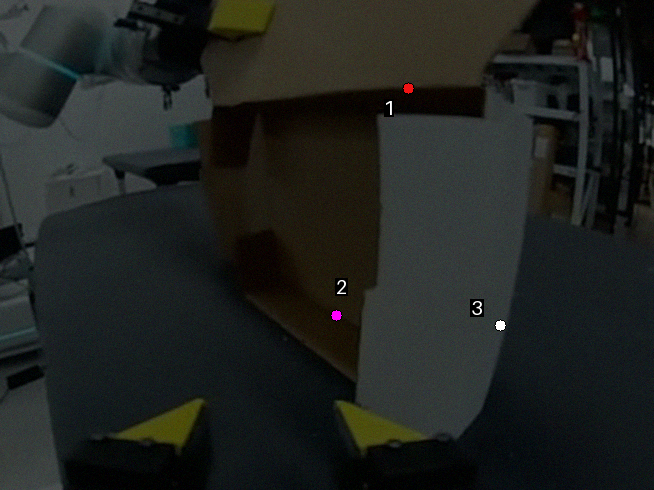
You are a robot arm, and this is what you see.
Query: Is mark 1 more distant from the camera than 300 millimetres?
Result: No.
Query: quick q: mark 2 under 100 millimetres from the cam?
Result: No.
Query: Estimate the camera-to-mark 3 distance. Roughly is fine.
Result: 148 millimetres.
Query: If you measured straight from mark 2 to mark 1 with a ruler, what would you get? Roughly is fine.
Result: 172 millimetres.
